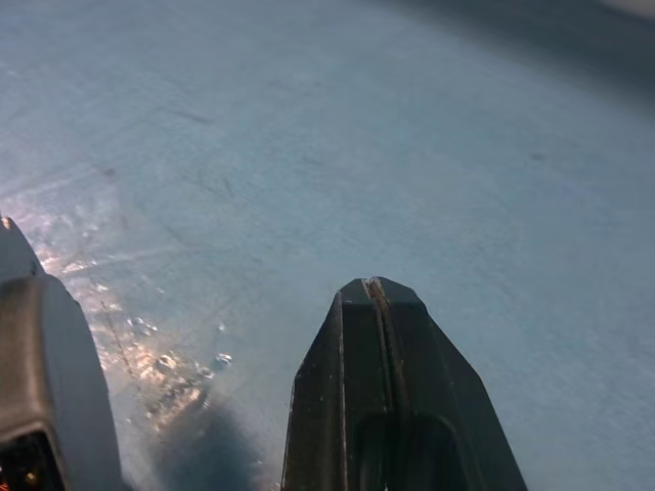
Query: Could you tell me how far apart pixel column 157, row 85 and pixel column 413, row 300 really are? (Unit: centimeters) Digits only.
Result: 28
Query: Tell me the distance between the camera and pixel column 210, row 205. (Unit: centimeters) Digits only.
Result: 22
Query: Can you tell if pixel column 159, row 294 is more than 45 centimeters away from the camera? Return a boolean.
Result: False
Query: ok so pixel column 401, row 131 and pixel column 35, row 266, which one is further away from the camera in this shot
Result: pixel column 401, row 131
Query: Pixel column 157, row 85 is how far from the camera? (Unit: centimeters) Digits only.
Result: 29
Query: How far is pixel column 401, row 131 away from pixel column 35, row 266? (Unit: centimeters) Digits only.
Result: 21
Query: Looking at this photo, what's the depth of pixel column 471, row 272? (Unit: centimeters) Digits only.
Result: 19
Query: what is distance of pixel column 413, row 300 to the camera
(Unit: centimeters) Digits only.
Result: 8
